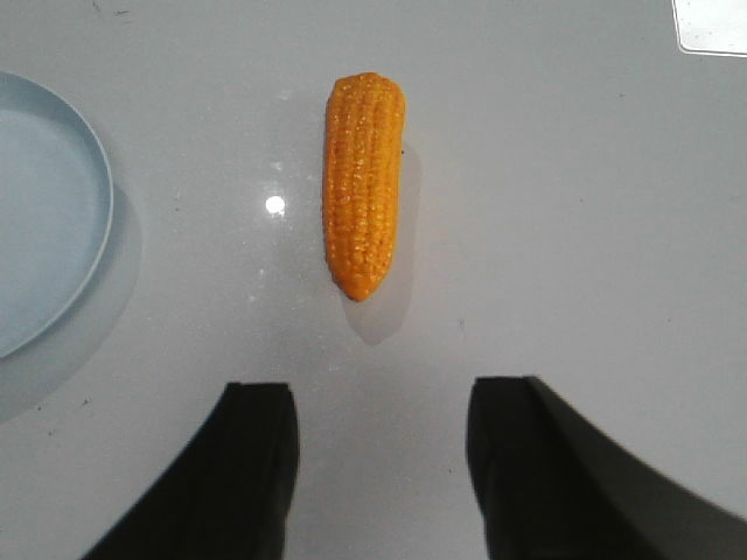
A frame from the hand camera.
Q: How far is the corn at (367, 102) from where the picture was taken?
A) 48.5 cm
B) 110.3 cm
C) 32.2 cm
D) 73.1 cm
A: C)
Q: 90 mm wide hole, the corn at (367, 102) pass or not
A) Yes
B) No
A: A)
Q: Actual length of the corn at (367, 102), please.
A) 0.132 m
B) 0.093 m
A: A)
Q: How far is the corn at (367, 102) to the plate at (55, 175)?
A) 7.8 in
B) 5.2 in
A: A)
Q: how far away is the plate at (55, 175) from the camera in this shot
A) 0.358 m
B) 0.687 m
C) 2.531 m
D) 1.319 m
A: A)
